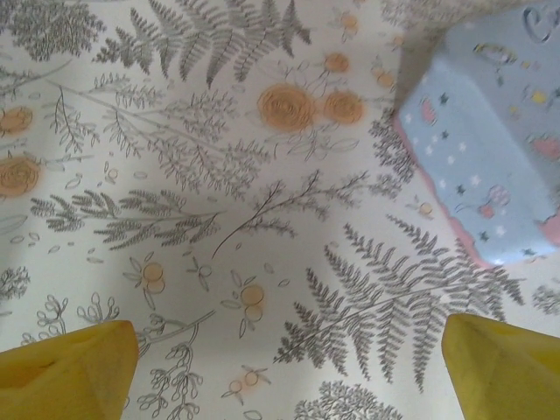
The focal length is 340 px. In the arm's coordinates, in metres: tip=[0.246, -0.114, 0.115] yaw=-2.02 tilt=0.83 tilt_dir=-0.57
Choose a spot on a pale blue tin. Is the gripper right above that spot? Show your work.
Pale blue tin: at (490, 149)
Spot straight below the gripper: (266, 339)
Offset right in the image ≈ 0.108 m
Offset up in the image ≈ 0.087 m
Image right, in the arm's axes = (cos(yaw), sin(yaw)) = (cos(-2.02), sin(-2.02)) = (-0.434, -0.901)
Image up, in the arm's axes = (-sin(yaw), cos(yaw)) = (0.901, -0.434)
Move = offset right × image right + offset up × image up = 0.108 × (-0.434, -0.901) + 0.087 × (0.901, -0.434) = (0.032, -0.135) m
Goal = tip + move = (0.246, -0.114) + (0.032, -0.135) = (0.278, -0.249) m
Length of the move = √(0.032² + (-0.135)²) = 0.139 m
Lined up (within 0.02 m)? 0.139 ≥ 0.02, so no
